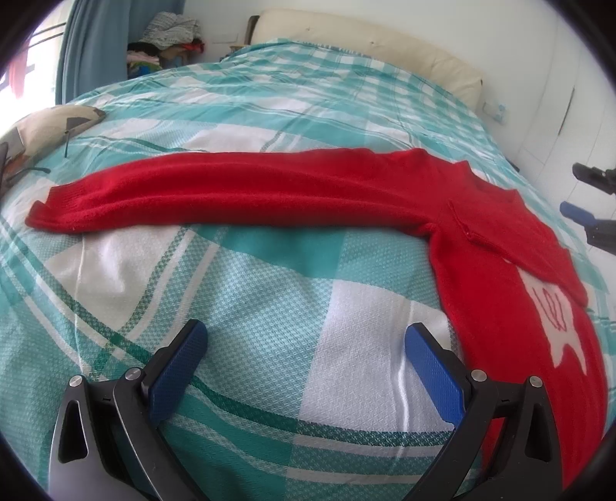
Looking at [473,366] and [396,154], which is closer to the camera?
[473,366]

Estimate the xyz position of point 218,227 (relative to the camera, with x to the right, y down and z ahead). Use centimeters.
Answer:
(-5.2, -1.7, 13.6)

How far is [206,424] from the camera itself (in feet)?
0.225

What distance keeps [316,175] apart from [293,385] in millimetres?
147

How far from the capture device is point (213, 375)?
0.083 m

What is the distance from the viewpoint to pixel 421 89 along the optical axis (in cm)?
103.3

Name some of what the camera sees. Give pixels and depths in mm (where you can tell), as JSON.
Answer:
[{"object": "red sweater", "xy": [500, 277], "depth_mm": 150}, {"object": "cream headboard", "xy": [365, 43]}, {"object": "cushion", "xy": [49, 123]}, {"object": "teal checked bed", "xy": [308, 95]}]

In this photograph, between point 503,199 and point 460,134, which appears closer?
point 503,199

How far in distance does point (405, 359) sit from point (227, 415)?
0.267 feet

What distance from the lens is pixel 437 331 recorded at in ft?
0.370

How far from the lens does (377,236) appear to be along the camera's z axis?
0.520 ft

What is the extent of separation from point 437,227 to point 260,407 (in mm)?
169

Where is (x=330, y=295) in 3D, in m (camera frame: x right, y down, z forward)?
(0.013, 0.019, 0.117)

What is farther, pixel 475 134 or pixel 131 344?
pixel 475 134

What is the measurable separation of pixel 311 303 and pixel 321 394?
44 mm

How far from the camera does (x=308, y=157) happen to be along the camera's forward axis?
20.7 cm

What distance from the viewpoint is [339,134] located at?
0.273m

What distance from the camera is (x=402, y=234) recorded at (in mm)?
167
